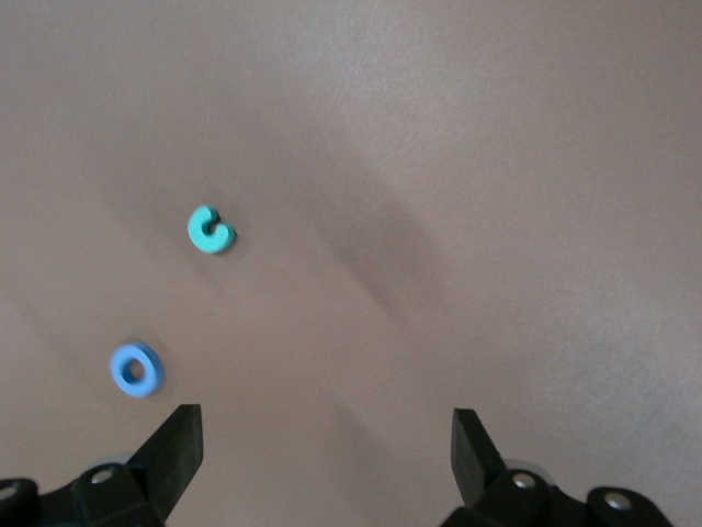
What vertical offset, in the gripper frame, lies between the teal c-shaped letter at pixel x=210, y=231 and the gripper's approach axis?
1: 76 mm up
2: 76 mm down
1: 76 mm up
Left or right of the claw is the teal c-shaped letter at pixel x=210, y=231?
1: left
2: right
1: left
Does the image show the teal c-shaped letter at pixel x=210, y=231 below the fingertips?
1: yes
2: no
2: no
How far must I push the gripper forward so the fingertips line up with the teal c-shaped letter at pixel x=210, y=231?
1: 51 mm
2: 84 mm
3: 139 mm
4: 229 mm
2: 84 mm
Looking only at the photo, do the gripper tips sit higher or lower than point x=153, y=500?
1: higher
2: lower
1: higher
